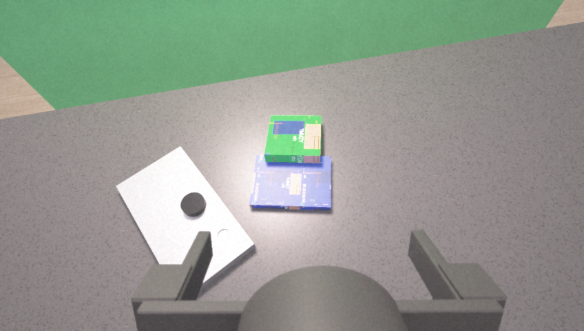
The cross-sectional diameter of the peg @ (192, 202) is 3 cm.
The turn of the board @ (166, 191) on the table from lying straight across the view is 51°.
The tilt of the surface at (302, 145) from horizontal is 9°.
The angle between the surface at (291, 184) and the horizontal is 0°.
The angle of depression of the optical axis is 58°.
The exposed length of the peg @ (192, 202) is 1 cm.
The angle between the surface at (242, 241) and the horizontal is 0°.
